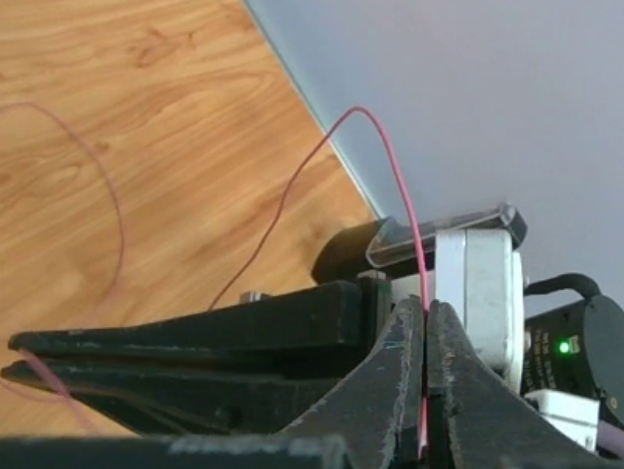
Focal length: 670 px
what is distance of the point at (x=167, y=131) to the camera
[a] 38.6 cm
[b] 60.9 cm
[b] 60.9 cm
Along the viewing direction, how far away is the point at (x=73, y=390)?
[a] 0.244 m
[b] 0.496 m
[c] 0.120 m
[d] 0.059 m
[a] 0.244 m
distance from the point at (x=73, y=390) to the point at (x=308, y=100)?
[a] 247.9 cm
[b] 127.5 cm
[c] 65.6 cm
[c] 65.6 cm
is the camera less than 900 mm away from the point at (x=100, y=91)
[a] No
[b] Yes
[b] Yes
